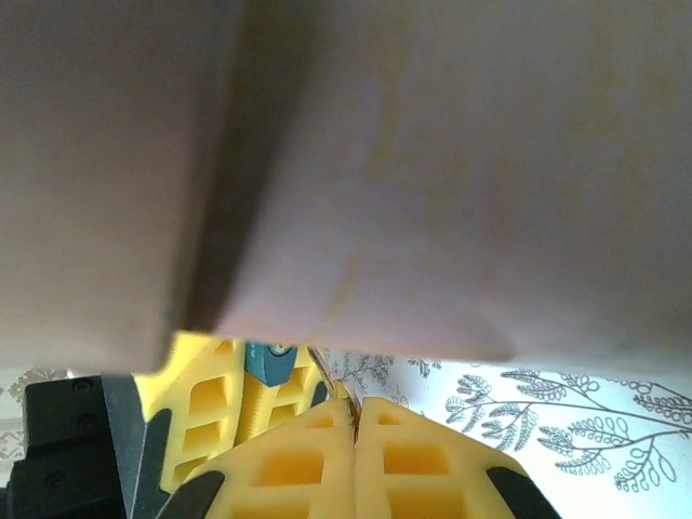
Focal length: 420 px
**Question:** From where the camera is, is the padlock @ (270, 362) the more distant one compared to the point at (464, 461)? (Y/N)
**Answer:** Y.

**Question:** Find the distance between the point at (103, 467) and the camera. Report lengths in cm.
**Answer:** 13.6 centimeters.

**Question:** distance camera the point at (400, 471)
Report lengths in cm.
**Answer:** 7.2 centimeters.

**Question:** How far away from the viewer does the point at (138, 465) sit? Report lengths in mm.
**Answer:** 105 millimeters.

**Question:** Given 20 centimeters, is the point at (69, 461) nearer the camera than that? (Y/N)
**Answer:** Y.

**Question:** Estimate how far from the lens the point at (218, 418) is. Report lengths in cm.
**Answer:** 11.4 centimeters.

